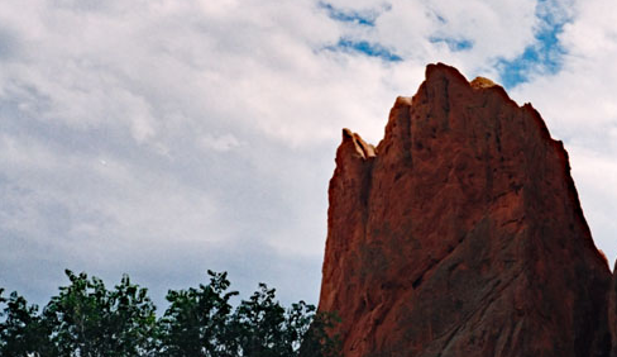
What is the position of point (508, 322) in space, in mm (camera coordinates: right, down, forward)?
(9259, 6635, 42509)

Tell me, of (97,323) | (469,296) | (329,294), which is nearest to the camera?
(97,323)

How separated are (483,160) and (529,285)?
28.2ft

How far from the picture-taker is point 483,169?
4947 centimetres

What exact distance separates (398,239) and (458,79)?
31.8ft

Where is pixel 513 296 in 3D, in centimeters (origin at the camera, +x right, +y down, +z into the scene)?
(966, 556, 4323)

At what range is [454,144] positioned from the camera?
50.7 metres

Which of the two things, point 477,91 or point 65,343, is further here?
point 477,91

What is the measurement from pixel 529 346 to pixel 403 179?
13.3 metres

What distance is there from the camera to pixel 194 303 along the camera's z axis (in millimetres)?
33990

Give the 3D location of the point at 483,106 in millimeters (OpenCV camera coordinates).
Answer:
(9608, -3922, 50552)

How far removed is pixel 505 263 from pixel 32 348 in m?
23.1

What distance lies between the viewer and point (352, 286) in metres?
51.1

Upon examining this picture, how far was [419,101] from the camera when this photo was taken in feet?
172

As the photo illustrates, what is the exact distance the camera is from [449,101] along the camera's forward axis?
169 feet

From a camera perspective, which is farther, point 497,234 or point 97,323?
point 497,234

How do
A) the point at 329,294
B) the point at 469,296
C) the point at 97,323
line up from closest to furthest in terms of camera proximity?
the point at 97,323 < the point at 469,296 < the point at 329,294

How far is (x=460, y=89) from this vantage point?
51.5 m

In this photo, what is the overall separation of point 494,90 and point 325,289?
50.1ft

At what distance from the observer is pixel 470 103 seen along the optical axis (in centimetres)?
5094

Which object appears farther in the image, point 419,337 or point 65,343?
point 419,337

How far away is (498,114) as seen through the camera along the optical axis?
165 ft

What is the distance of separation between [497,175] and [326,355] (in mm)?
16954
